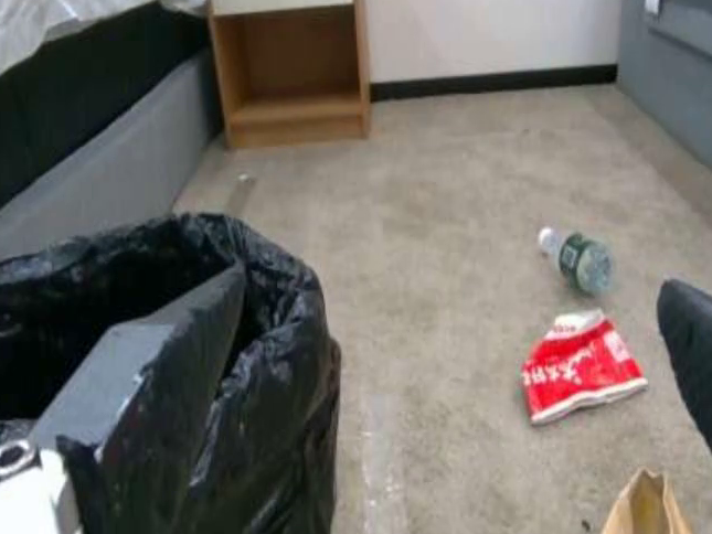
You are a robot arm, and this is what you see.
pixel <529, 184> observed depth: 1195 millimeters
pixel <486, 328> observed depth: 806 millimeters
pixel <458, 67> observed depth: 1778 millimeters
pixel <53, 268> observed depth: 431 millimeters
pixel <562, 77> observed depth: 1765 millimeters
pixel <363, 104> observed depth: 1513 millimeters
